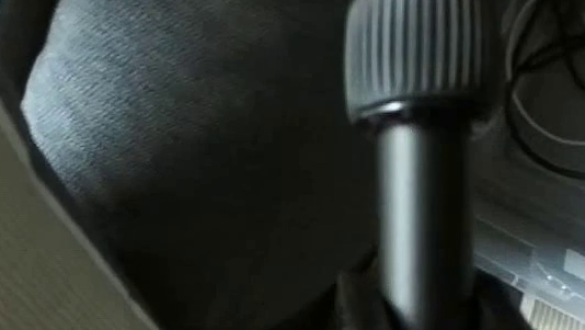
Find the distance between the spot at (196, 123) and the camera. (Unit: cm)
It's roughly 49.6 cm from the lens.
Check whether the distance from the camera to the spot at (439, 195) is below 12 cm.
no
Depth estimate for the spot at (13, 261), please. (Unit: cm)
It's 37.0 cm away.
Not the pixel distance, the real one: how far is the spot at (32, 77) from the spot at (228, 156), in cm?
Approximately 13.4 cm.
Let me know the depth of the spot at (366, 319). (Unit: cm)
Maybe 14.7 cm.
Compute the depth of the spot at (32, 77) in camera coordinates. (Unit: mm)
The spot at (32, 77) sits about 511 mm away.
